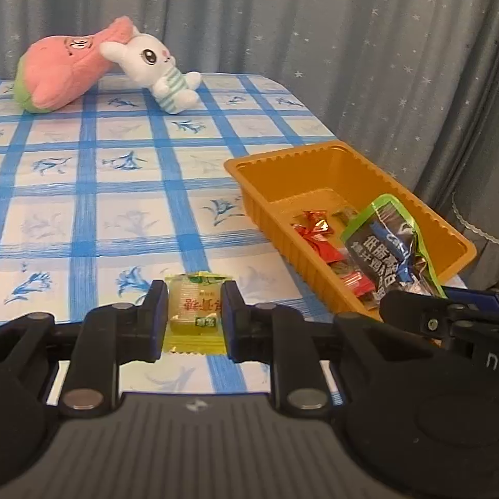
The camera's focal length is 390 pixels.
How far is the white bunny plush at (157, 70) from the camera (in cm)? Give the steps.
True size ≈ 16.7 cm
Endpoints: (126, 42), (197, 106)
Size in pixels = sqrt((197 - 126)^2 + (106 - 42)^2) = 96 px
Distance from the camera = focal length * true size / size in pixels = 390 * 16.7 / 96 = 67.8 cm
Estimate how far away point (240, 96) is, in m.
0.802
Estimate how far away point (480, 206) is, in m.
1.117
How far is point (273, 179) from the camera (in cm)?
50.3
